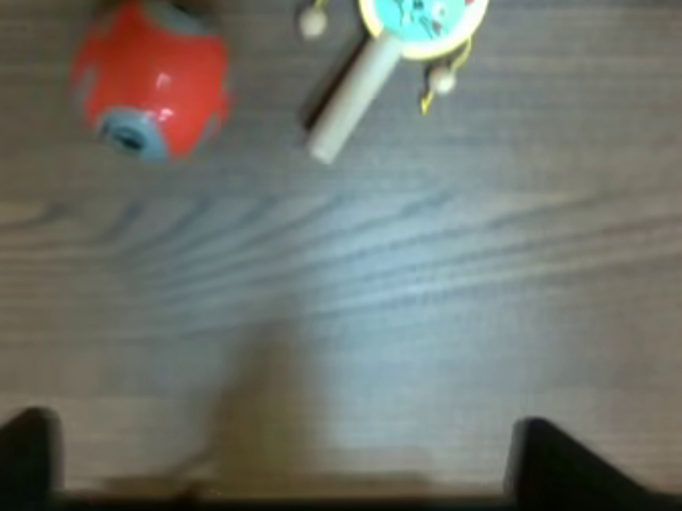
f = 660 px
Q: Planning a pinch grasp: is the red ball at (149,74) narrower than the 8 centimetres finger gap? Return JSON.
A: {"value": true}
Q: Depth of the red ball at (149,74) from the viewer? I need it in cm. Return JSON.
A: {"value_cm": 22.1}
